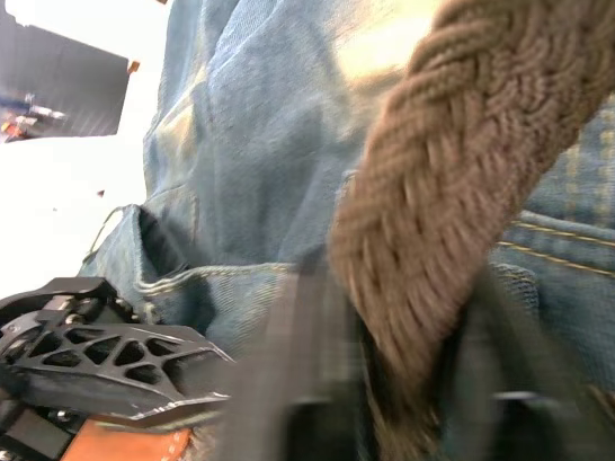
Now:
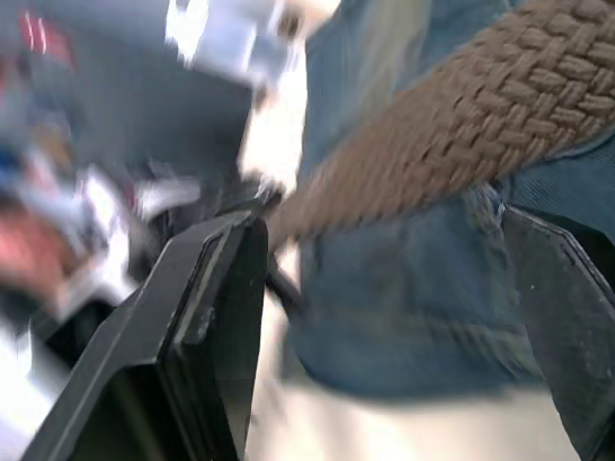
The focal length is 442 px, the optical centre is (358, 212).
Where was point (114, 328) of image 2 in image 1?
on the gripper
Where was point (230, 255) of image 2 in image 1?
on the gripper
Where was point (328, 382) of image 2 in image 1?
hidden
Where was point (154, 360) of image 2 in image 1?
on the gripper
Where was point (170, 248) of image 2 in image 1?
on the gripper
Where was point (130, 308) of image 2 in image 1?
on the gripper
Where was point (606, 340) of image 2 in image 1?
on the gripper
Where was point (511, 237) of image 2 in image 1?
on the gripper
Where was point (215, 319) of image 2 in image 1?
on the gripper
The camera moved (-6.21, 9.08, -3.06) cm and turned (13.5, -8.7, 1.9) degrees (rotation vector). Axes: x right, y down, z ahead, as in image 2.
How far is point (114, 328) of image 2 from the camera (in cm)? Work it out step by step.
Same point in image 1: it moves with the camera, so can't triangulate
Depth ≈ 6.1 cm
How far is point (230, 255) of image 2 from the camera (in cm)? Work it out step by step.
Same point in image 1: it moves with the camera, so can't triangulate
Depth ≈ 7.2 cm
